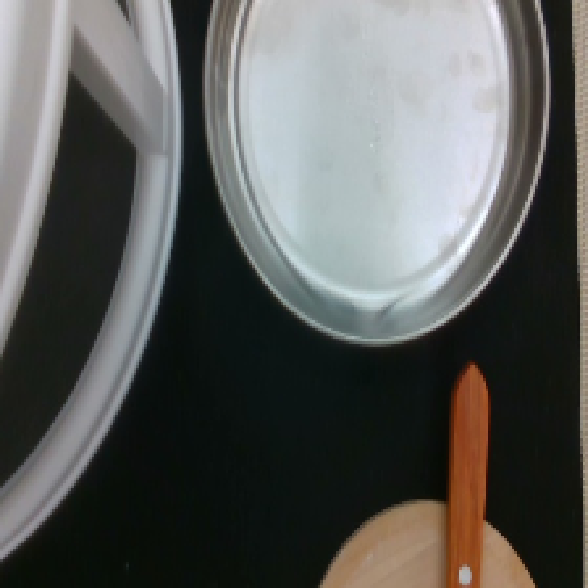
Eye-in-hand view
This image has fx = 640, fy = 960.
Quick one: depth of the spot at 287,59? Somewhere near 0.32m.
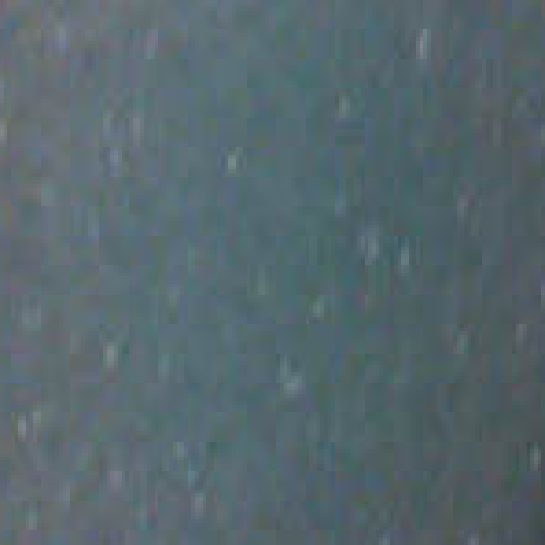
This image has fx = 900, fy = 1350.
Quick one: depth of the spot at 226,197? Somewhere near 0.09m.
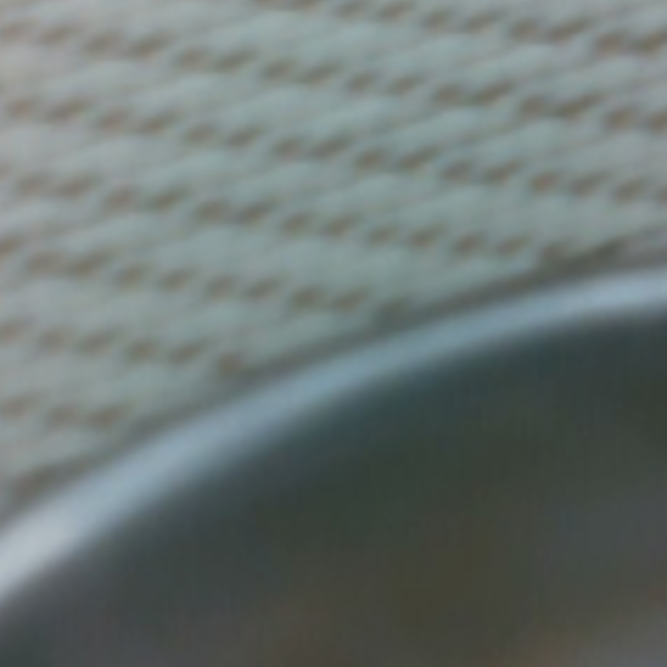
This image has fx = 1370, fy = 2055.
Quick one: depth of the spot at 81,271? Somewhere near 0.07m.
